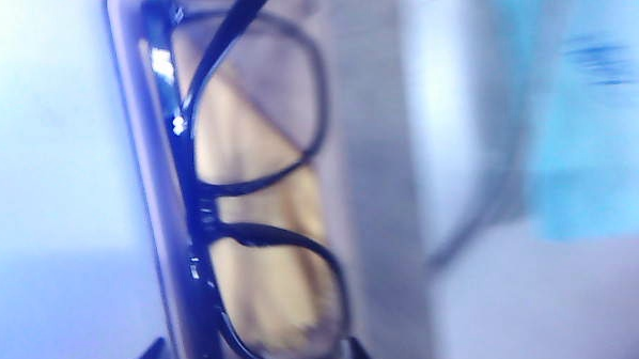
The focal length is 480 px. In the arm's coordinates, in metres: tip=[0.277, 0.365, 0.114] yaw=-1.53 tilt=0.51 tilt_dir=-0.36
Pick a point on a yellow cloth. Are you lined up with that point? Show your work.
Yellow cloth: pixel (268, 252)
Spot straight below the gripper: (234, 235)
Gap right in the picture ≈ 0.013 m
Gap up in the picture ≈ -0.007 m
Picture right, in the arm's axes = (cos(yaw), sin(yaw)) = (cos(-1.53), sin(-1.53)) = (0.041, -0.999)
Picture up, in the arm's axes = (-sin(yaw), cos(yaw)) = (0.999, 0.041)
Move = gap right × picture right + gap up × picture up = 0.013 × (0.041, -0.999) + (-0.007) × (0.999, 0.041) = (-0.006, -0.013) m
Goal = tip + move = (0.277, 0.365) + (-0.006, -0.013) = (0.271, 0.352) m
Distance to move = √((-0.006)² + (-0.013)²) = 0.014 m
Lined up (within 0.02 m)? 0.014 < 0.02, so yes
